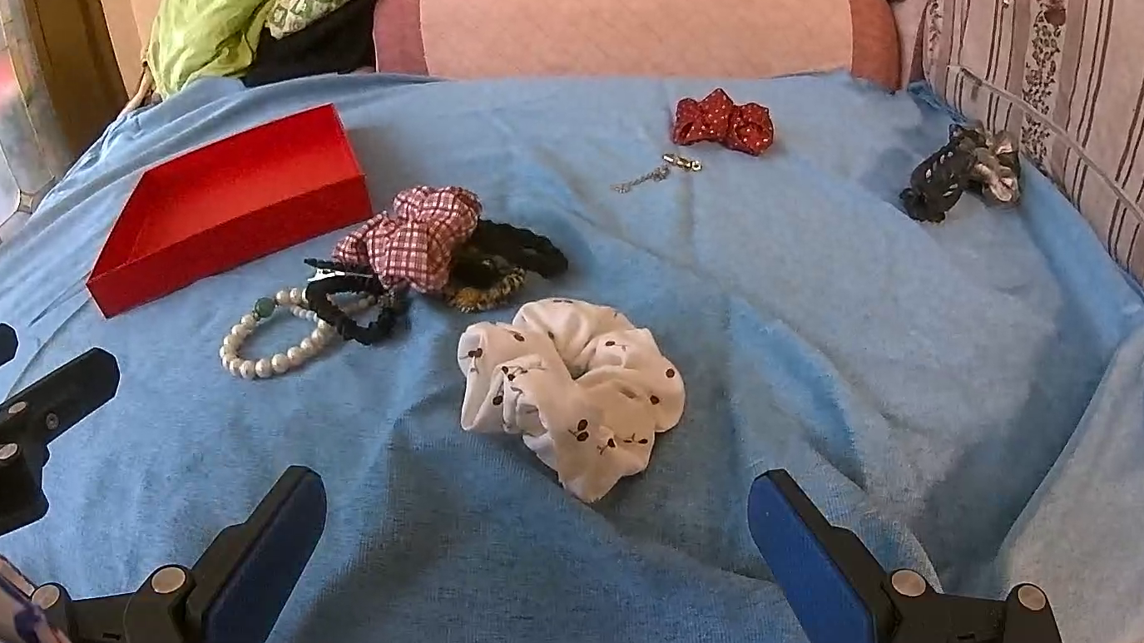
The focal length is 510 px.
> If a sheet were pulled sideways across the picture so it covered the white cherry-print scrunchie seen at x=571, y=389 before the dark clip, which side would it come from, left or right?
a. left
b. right
a.
> To set a cup down right next to the dark clip, which side of the image should it go on, right or left?
a. left
b. right
b.
> To nest the red dotted scrunchie seen at x=721, y=121 onto the checked scrunchie seen at x=413, y=236, which horizontal direction must the red dotted scrunchie seen at x=721, y=121 move as the camera sees it: right or left?
a. right
b. left
b.
> Would pushing the red dotted scrunchie seen at x=721, y=121 to the right, as seen from the camera, move it toward the checked scrunchie seen at x=413, y=236?
a. yes
b. no
b.
